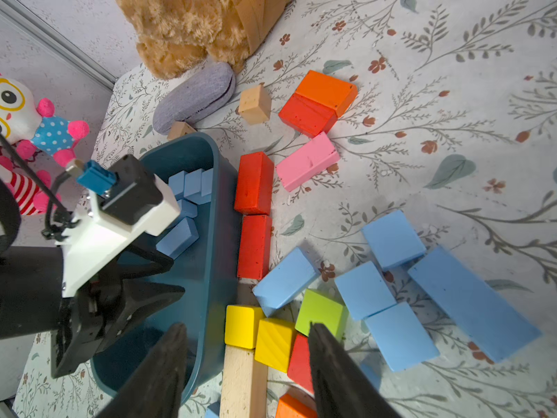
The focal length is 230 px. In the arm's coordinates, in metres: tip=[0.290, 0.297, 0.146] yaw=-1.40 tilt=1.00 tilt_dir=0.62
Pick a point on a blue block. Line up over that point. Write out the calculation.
Blue block: pixel (481, 312)
Spot straight below the gripper: (337, 325)
Offset right in the picture ≈ 0.090 m
Offset up in the picture ≈ 0.010 m
Picture right, in the arm's axes = (cos(yaw), sin(yaw)) = (cos(-1.40), sin(-1.40)) = (0.170, -0.985)
Picture up, in the arm's axes = (-sin(yaw), cos(yaw)) = (0.985, 0.170)
Move = offset right × picture right + offset up × picture up = 0.090 × (0.170, -0.985) + 0.010 × (0.985, 0.170) = (0.025, -0.087) m
New position = tip + move = (0.290, 0.297) + (0.025, -0.087) = (0.315, 0.210) m
Distance to move = √(0.025² + (-0.087)²) = 0.091 m
Already lined up (within 0.02 m)? 0.091 ≥ 0.02, so no
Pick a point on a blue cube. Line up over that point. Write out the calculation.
Blue cube: pixel (390, 235)
Spot straight below the gripper: (337, 325)
Offset right in the picture ≈ 0.052 m
Offset up in the picture ≈ 0.056 m
Picture right, in the arm's axes = (cos(yaw), sin(yaw)) = (cos(-1.40), sin(-1.40)) = (0.170, -0.985)
Picture up, in the arm's axes = (-sin(yaw), cos(yaw)) = (0.985, 0.170)
Move = offset right × picture right + offset up × picture up = 0.052 × (0.170, -0.985) + 0.056 × (0.985, 0.170) = (0.064, -0.042) m
New position = tip + move = (0.290, 0.297) + (0.064, -0.042) = (0.354, 0.255) m
Distance to move = √(0.064² + (-0.042)²) = 0.077 m
Already lined up (within 0.02 m)? 0.077 ≥ 0.02, so no
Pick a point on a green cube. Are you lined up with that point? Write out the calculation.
Green cube: pixel (321, 309)
Spot straight below the gripper: (337, 325)
Offset right in the picture ≈ -0.002 m
Offset up in the picture ≈ 0.011 m
Picture right, in the arm's axes = (cos(yaw), sin(yaw)) = (cos(-1.40), sin(-1.40)) = (0.170, -0.985)
Picture up, in the arm's axes = (-sin(yaw), cos(yaw)) = (0.985, 0.170)
Move = offset right × picture right + offset up × picture up = -0.002 × (0.170, -0.985) + 0.011 × (0.985, 0.170) = (0.010, 0.004) m
New position = tip + move = (0.290, 0.297) + (0.010, 0.004) = (0.300, 0.301) m
Distance to move = √(0.010² + 0.004²) = 0.011 m
Lined up (within 0.02 m)? 0.011 < 0.02, so yes
